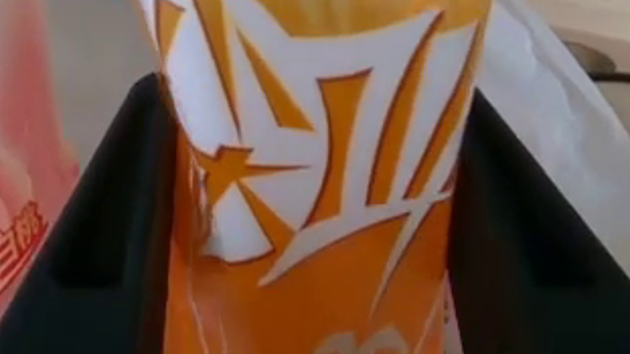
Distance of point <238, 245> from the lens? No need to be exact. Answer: 9 centimetres
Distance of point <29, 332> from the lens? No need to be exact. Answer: 7 centimetres
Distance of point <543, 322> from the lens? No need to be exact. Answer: 8 centimetres
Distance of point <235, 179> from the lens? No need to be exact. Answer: 9 centimetres
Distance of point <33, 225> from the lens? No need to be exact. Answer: 14 centimetres
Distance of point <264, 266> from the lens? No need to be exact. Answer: 9 centimetres
